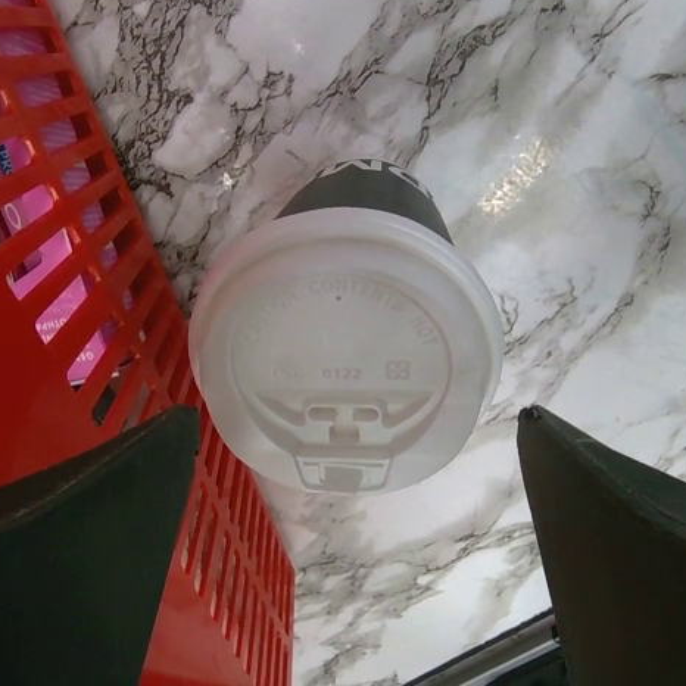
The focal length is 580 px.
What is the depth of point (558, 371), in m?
0.299
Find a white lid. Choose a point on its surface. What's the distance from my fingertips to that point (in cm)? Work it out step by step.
Where the fingertips would meet: at (356, 412), depth ≈ 14.9 cm
White lid: at (349, 340), depth ≈ 15.2 cm
Ahead = object depth - fingertip depth = 15.2 - 14.9 = 0.3 cm
Right of the fingertips ≈ -0.2 cm
Down from the fingertips ≈ -1.8 cm
Total distance = √(ahead² + right² + down²) = √(0.3² + (-0.2)² + (-1.8)²) = 1.8 cm
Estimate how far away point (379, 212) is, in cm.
14.2
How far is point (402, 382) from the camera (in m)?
0.158
